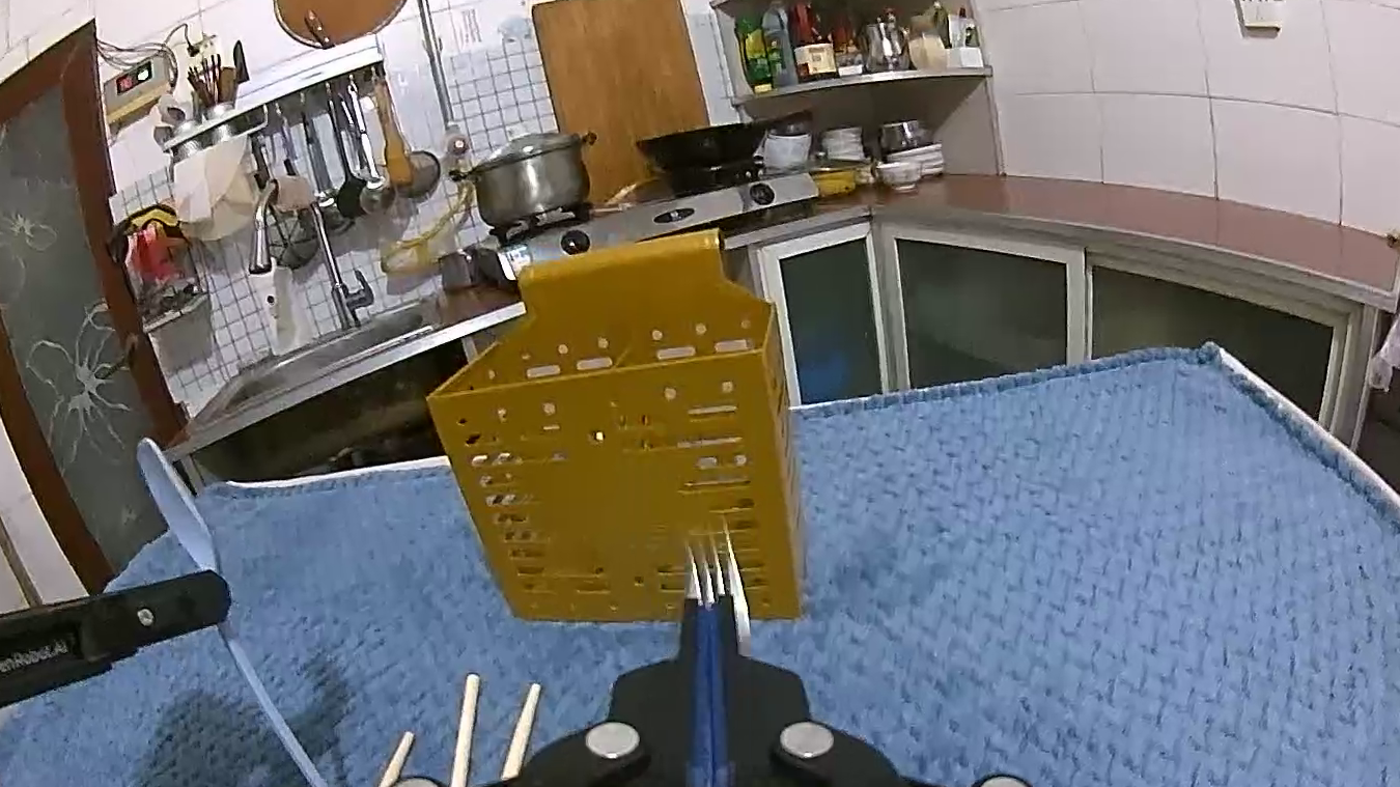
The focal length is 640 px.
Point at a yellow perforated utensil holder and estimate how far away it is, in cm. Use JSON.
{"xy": [623, 428], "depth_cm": 25.7}
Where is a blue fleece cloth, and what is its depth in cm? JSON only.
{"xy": [1107, 583], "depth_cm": 25.5}
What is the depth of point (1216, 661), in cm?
19.4
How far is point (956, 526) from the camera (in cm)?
32.0
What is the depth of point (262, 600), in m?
0.373
